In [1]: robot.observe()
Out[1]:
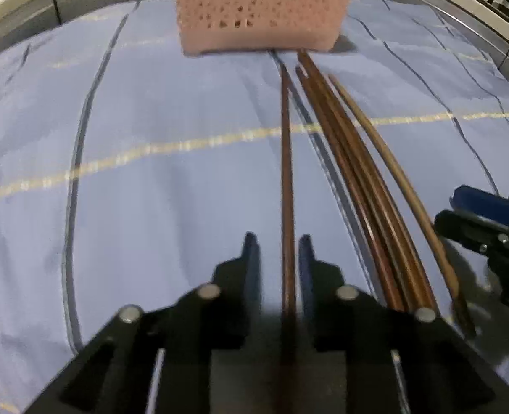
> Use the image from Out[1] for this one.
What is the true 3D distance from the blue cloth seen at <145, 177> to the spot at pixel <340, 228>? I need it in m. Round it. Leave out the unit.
0.11
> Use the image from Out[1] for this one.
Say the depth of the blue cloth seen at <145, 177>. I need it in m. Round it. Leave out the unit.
0.14
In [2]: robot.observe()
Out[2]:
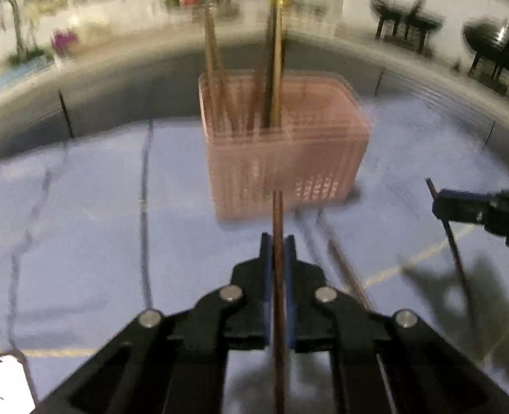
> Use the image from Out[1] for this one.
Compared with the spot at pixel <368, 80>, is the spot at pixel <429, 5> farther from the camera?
Yes
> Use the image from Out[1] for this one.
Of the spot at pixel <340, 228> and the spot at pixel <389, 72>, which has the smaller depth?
spot at pixel <340, 228>
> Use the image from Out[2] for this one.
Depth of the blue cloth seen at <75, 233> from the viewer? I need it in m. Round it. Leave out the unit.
0.24
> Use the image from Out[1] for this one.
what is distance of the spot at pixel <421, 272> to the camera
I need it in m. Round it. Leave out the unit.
0.12
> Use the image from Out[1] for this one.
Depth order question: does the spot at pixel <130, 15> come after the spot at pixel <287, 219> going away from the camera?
Yes
